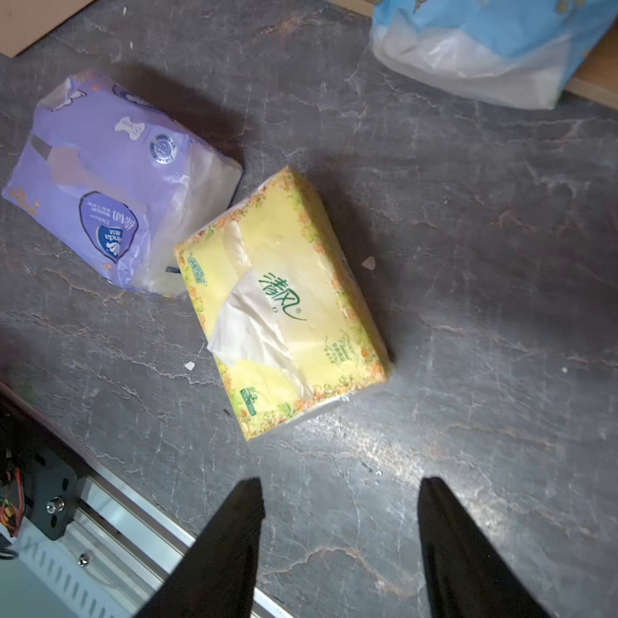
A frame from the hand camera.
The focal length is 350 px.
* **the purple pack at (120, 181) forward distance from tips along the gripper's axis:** 15.5 centimeters
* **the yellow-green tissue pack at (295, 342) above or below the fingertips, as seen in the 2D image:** above
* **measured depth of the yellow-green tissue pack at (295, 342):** 18.5 centimeters
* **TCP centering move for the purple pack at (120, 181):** left: 13.2 centimeters, up: 5.5 centimeters
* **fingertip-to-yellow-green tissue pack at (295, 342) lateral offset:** left: 2.3 centimeters
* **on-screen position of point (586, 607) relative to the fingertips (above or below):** below
